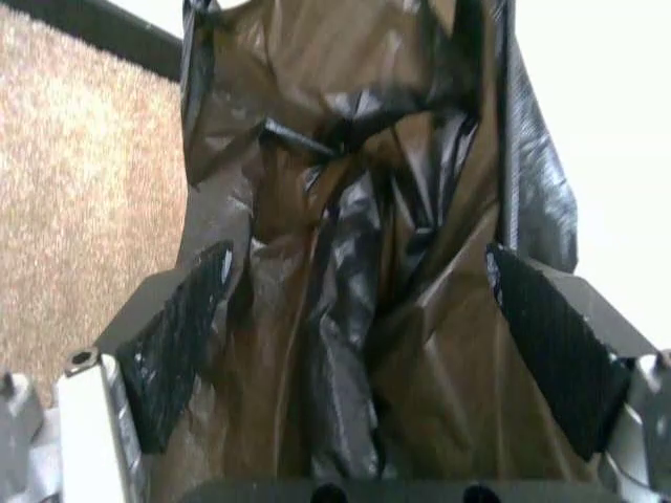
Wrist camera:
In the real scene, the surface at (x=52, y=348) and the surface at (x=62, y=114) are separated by 7.6 inches, point to point.
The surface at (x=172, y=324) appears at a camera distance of 3.6 inches.
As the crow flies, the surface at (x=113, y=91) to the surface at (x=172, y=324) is 16.4 inches.
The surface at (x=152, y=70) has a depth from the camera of 17.4 inches.
